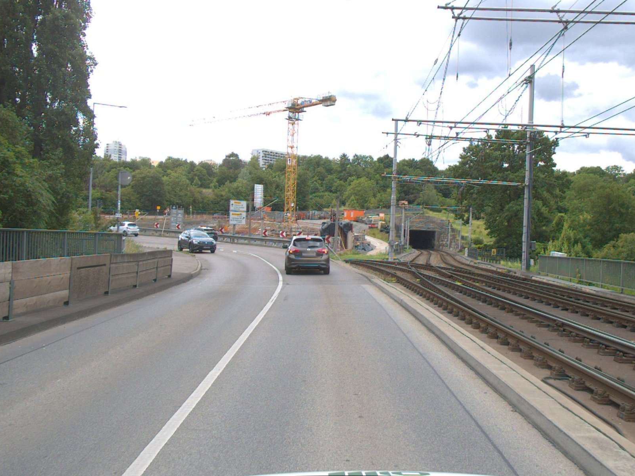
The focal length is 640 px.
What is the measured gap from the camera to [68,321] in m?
10.7

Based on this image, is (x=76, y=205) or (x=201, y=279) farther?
(x=76, y=205)

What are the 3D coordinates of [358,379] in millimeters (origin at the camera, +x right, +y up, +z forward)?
(445, -1475, 6992)

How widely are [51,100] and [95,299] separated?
14.5 meters

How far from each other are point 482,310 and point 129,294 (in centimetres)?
786

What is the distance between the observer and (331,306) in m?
14.4

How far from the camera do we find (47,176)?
2097 centimetres

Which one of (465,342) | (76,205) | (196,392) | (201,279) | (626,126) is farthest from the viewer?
(76,205)

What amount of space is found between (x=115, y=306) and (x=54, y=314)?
2.42 m

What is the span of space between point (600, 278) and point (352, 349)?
1744cm

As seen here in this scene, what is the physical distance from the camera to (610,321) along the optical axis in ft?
43.5

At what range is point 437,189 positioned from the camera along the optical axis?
50.3m

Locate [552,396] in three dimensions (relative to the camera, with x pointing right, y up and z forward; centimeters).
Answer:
(212, -137, 570)

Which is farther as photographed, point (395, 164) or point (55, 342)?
point (395, 164)

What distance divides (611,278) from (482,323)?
500 inches

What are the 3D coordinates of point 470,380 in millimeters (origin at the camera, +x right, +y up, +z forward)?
(1678, -1485, 6947)

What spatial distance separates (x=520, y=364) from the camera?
7264 millimetres

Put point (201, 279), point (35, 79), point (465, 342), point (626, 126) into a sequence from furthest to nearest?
point (35, 79)
point (201, 279)
point (626, 126)
point (465, 342)

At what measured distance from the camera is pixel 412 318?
12.3m

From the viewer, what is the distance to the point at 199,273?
26138 mm

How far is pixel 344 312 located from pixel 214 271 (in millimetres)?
15299

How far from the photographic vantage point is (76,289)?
12.0 metres

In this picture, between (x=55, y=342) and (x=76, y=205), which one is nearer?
(x=55, y=342)
